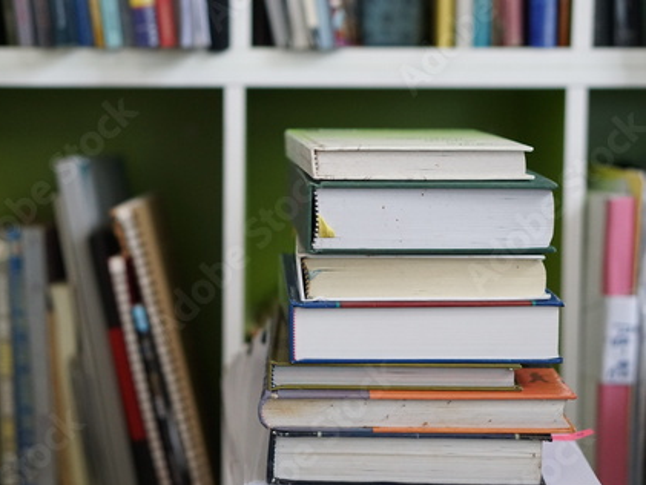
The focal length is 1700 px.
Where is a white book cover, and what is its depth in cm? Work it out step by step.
Location: (405, 154)
Edge pixels: (286, 151), (525, 157)
Apparent size = √((525 − 286)² + (157 − 151)²) = 239 px
Physical size ≈ 14.1 cm
Distance = focal length × physical size / apparent size = 1700 × 14.1 / 239 = 100.3 cm
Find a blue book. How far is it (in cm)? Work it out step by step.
Location: (419, 329)
Edge pixels: (290, 323), (557, 335)
Apparent size = √((557 − 290)² + (335 − 323)²) = 267 px
Physical size ≈ 15.6 cm
Distance = focal length × physical size / apparent size = 1700 × 15.6 / 267 = 99.3 cm
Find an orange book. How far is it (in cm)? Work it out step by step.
Location: (428, 407)
Edge pixels: (260, 413), (573, 398)
Apparent size = √((573 − 260)² + (413 − 398)²) = 313 px
Physical size ≈ 18.3 cm
Distance = focal length × physical size / apparent size = 1700 × 18.3 / 313 = 99.4 cm
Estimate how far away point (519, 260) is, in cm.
99.7
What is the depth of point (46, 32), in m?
1.40
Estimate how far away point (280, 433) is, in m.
0.99
